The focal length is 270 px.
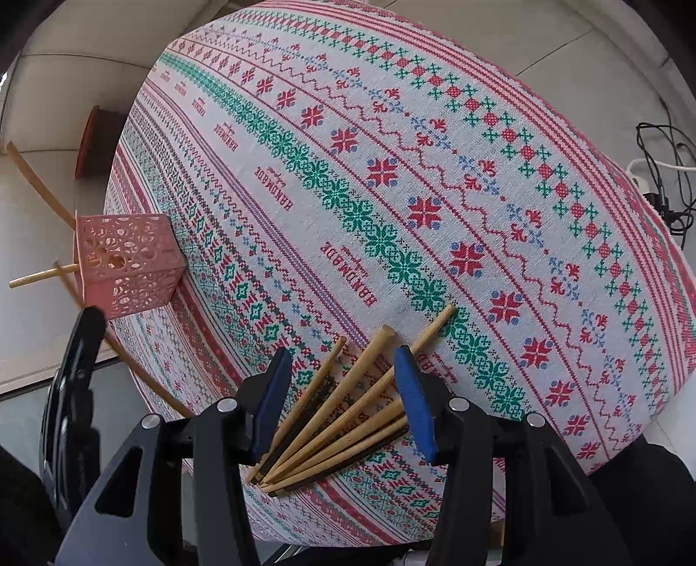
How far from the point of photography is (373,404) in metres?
0.143

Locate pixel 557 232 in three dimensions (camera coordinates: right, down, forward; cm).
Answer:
(9.3, -2.4, 8.7)

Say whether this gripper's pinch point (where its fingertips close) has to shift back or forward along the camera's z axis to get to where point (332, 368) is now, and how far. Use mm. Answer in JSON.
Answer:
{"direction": "forward", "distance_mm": 23}

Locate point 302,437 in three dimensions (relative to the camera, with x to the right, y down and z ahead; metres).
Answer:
(-0.029, 0.105, 0.166)

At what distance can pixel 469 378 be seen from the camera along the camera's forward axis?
116 millimetres

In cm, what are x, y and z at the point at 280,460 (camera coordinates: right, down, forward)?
(-5.2, 14.3, 18.5)

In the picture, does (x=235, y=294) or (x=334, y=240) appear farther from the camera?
(x=235, y=294)

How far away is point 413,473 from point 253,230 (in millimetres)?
188

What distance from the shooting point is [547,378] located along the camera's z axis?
0.318 ft

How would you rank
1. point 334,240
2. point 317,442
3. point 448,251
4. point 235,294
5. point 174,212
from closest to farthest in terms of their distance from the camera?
1. point 448,251
2. point 334,240
3. point 317,442
4. point 235,294
5. point 174,212

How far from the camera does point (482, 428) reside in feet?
0.211

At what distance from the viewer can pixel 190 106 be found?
0.187 m

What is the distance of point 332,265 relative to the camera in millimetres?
141

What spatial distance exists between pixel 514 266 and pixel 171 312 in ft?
0.961

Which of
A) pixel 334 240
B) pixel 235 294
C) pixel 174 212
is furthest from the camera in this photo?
pixel 174 212

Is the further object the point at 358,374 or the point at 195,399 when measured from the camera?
the point at 195,399

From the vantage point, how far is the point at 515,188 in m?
0.093

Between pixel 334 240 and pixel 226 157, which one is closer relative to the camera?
pixel 334 240

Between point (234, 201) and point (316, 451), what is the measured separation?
18.6cm

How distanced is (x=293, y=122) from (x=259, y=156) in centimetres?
3.2

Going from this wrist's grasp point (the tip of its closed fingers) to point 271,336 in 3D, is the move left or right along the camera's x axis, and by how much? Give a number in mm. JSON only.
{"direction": "left", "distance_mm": 48}

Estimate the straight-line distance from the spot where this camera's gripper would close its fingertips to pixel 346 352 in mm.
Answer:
17

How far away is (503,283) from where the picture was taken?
0.340 ft

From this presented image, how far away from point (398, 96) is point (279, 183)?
8.4cm

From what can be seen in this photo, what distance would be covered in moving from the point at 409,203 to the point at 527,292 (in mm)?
68

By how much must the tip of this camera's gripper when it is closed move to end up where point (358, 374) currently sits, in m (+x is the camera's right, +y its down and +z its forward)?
(0.007, 0.010, 0.010)

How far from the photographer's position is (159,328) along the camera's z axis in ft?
0.852
